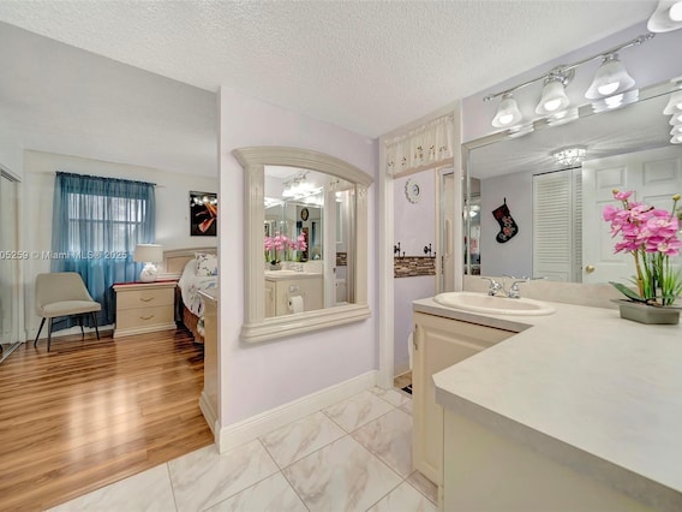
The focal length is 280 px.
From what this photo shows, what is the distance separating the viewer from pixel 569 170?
140 cm

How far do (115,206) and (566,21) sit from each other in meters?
5.18

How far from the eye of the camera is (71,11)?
127 centimetres

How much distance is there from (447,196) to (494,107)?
139 cm

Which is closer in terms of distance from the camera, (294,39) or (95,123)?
(294,39)

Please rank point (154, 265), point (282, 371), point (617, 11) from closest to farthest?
point (617, 11) → point (282, 371) → point (154, 265)

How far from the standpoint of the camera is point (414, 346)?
1466 mm

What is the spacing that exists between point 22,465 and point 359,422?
1.91 meters

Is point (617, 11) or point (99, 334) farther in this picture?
point (99, 334)

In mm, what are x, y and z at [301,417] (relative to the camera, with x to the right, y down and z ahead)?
(-274, 1180, 2041)

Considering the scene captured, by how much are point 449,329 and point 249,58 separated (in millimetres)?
1752

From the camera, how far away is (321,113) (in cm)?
209

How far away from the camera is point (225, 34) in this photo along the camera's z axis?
53.8 inches

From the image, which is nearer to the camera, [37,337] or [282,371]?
[282,371]

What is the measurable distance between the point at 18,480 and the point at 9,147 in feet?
11.6

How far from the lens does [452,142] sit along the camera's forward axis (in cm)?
190

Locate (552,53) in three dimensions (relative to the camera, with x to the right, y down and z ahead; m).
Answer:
(1.14, -1.08, 1.41)

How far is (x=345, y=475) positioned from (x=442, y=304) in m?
1.05

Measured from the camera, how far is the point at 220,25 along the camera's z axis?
4.32 feet

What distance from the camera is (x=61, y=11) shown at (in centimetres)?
128

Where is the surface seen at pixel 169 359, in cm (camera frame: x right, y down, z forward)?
(-185, 114, 316)

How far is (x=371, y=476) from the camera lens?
1463mm

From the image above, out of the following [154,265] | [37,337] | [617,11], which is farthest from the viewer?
[154,265]
